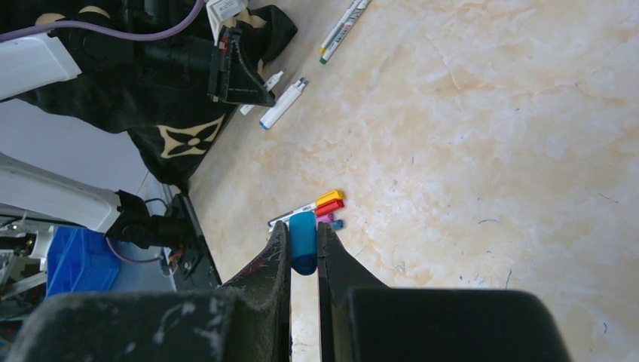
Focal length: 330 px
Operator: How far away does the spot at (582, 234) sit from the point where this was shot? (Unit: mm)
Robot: The depth is 251 millimetres.
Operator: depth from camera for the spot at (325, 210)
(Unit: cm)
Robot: I'd estimate 42.0 centimetres.
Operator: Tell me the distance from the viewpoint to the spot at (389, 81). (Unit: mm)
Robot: 410 millimetres or so.
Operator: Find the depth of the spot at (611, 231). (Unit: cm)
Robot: The depth is 24.1 centimetres.
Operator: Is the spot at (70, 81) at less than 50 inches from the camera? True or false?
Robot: True
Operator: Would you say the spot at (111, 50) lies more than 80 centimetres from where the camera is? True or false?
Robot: False
